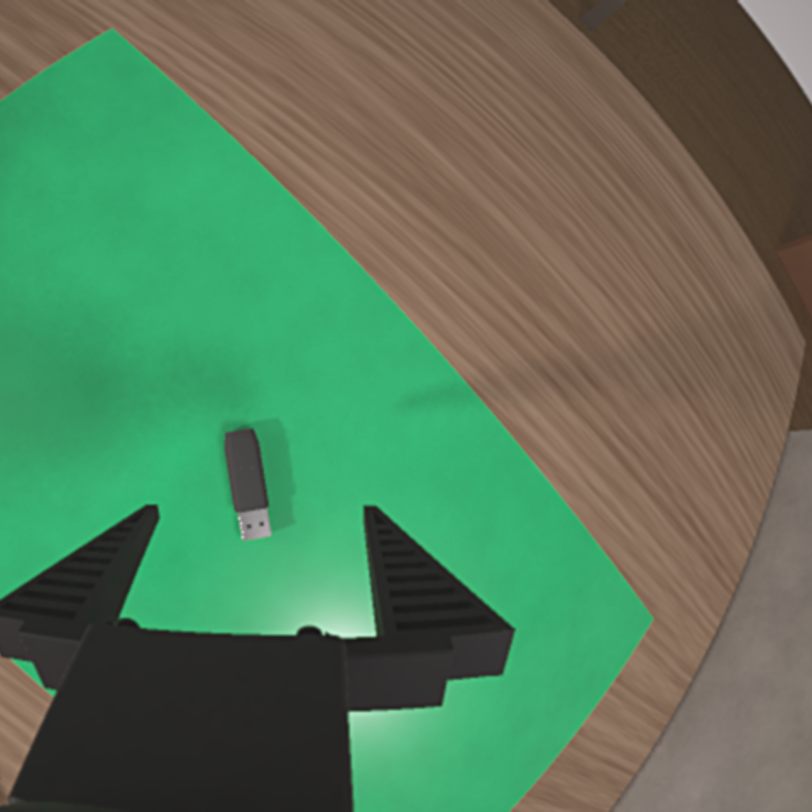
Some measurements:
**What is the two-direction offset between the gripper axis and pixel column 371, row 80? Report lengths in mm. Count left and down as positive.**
[-47, -168]

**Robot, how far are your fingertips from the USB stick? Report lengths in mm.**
56

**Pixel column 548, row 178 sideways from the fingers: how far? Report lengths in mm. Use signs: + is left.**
-158

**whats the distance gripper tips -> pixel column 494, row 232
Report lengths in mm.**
201

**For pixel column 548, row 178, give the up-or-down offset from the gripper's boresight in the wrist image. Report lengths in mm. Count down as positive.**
-119

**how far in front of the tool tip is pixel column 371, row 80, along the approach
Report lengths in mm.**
163

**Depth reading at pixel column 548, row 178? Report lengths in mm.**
283

